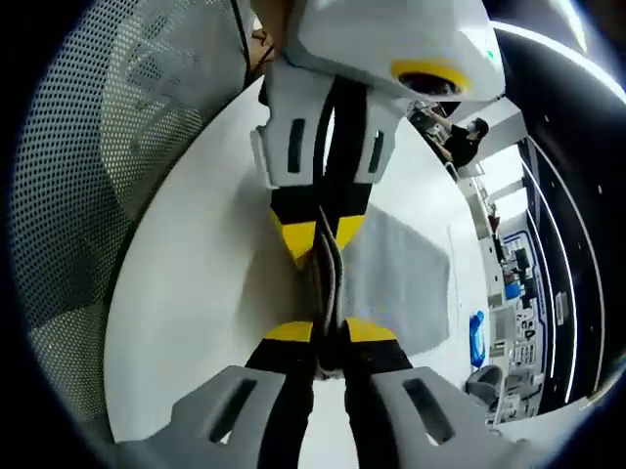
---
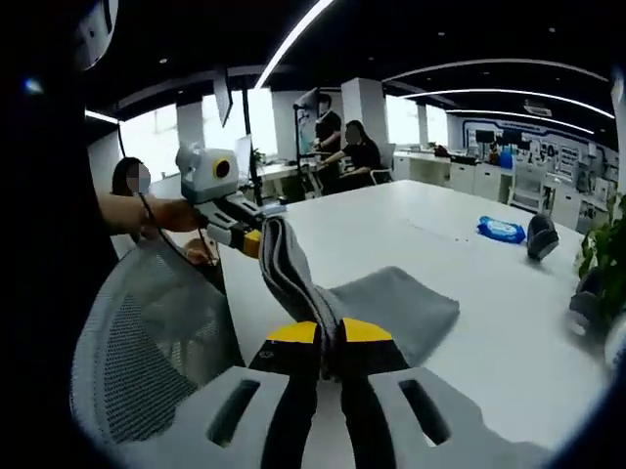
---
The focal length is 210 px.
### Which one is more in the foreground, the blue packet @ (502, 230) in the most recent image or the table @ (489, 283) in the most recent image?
The table.

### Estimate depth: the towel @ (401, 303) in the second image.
12.2 inches.

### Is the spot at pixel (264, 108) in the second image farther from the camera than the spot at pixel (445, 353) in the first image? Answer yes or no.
Yes.

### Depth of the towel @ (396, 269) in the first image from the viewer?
10.2 inches.

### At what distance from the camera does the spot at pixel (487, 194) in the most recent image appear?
80.3 inches.

